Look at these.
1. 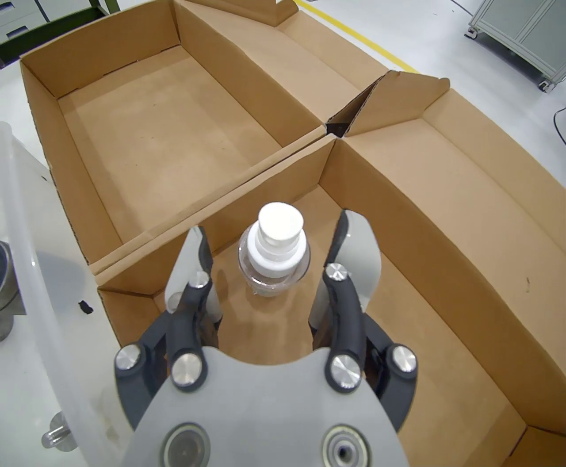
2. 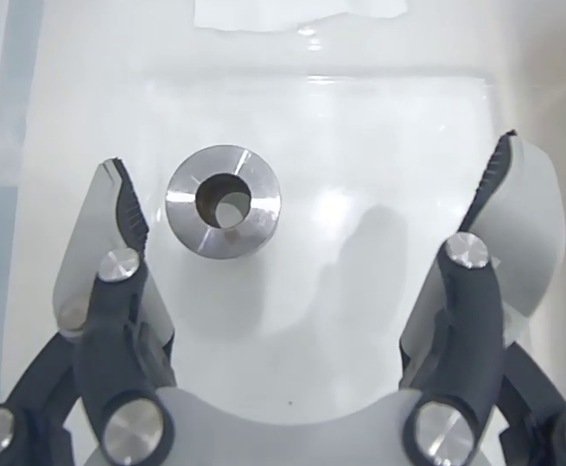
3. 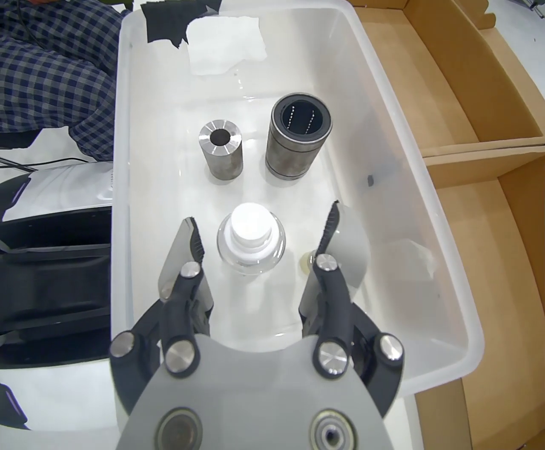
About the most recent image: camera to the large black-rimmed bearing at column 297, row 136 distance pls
0.160 m.

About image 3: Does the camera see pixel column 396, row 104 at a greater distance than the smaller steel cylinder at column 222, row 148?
No.

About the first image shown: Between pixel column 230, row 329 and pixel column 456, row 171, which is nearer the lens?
Pixel column 230, row 329.

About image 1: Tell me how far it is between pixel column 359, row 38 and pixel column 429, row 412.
2.180 m.

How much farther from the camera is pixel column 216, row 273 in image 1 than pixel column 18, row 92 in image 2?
0.100 m.

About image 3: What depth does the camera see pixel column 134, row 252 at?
0.117 m.

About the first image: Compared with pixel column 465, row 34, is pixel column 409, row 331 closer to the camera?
Yes.

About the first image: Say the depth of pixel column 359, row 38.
1.532 m.

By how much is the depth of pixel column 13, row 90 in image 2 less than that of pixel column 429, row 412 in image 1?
0.066 m.

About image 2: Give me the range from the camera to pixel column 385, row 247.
0.188 m.

